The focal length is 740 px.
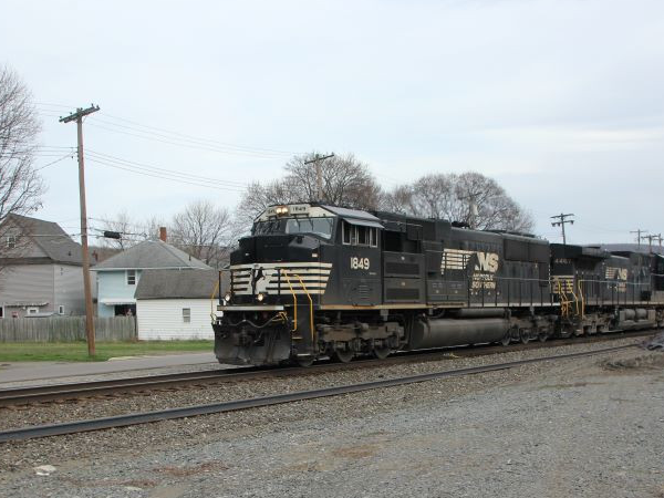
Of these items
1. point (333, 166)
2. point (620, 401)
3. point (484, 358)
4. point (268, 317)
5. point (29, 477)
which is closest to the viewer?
point (29, 477)

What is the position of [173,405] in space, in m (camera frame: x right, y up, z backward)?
(-2.57, -2.53, -11.75)

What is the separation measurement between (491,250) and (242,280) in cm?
937

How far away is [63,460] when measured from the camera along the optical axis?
7.77m

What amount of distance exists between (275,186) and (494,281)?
45.7 meters

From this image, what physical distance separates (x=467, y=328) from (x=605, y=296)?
38.1ft

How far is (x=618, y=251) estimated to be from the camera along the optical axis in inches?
1260

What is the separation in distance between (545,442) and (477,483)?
211 centimetres

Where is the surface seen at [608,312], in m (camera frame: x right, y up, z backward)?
(11.23, -2.63, -30.81)

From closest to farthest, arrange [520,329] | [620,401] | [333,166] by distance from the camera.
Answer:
[620,401] → [520,329] → [333,166]

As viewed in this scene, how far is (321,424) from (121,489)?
3872mm

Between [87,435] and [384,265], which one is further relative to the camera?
[384,265]

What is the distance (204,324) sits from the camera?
4756 cm

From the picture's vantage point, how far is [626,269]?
3227 cm

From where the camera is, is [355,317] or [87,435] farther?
[355,317]

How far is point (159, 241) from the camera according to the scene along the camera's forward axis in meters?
57.0

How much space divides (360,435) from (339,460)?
58.6 inches

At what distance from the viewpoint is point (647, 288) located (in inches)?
1352

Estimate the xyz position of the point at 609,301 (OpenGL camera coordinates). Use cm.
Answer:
(1106, -214, -3026)

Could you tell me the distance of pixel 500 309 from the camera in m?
22.7

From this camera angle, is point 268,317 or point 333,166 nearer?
point 268,317

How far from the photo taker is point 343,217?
16326 millimetres

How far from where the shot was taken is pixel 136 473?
7.08 meters
